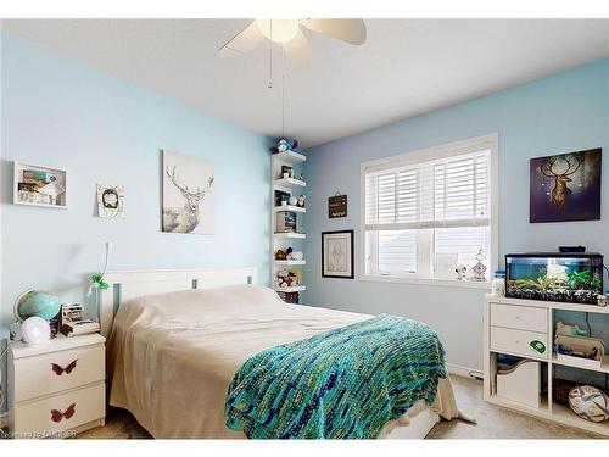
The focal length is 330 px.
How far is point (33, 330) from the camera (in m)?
1.888
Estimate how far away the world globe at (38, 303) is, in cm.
196.3
